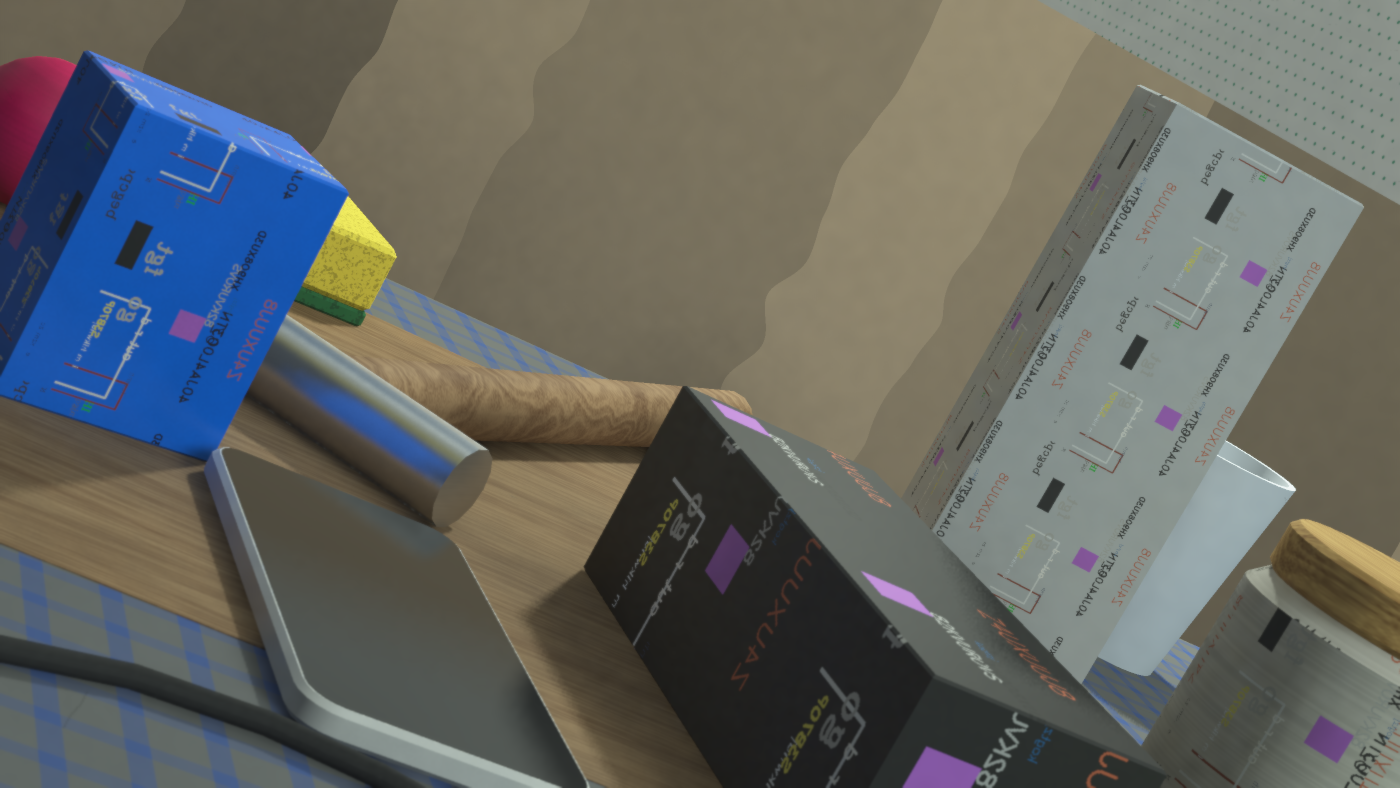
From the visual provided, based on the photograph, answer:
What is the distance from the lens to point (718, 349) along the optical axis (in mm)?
1371

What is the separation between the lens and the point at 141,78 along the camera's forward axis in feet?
2.257

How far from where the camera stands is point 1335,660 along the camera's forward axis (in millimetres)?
673

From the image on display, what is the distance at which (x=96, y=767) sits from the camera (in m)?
0.494

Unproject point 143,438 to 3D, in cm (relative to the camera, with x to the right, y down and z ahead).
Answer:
(-14.8, 1.2, 69.2)

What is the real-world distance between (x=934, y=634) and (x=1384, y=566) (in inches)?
5.77

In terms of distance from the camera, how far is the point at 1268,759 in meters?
0.678

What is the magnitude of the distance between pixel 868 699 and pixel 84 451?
0.685 ft

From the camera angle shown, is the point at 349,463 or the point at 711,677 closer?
the point at 711,677

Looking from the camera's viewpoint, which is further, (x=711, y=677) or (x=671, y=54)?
(x=671, y=54)

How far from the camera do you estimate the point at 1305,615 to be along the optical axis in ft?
2.239

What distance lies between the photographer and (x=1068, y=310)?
2.808 ft

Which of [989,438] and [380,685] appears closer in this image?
[380,685]

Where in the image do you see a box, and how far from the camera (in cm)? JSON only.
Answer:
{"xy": [153, 257], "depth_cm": 67.1}

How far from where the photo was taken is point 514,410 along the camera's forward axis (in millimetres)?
870

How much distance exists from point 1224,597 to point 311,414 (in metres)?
0.862

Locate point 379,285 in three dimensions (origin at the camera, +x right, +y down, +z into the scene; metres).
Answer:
(-0.117, -0.039, 0.946)

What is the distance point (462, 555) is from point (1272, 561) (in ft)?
0.727
